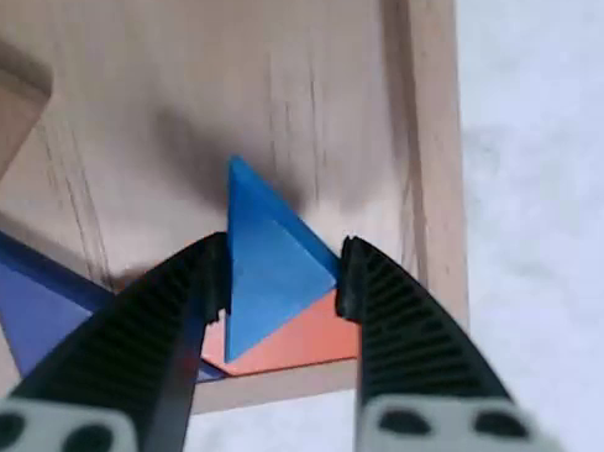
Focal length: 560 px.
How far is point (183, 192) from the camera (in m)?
0.132
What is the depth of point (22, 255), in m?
0.129
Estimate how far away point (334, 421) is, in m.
0.162
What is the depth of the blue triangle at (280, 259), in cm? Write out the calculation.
True size ~ 2.2 cm
Endpoints: (232, 259), (336, 261)
Size in the image = sqrt((336 - 232)**2 + (261 - 259)**2) = 104 px
Depth = focal length * true size / size in the image = 560 * 2.2 / 104 = 11.8 cm
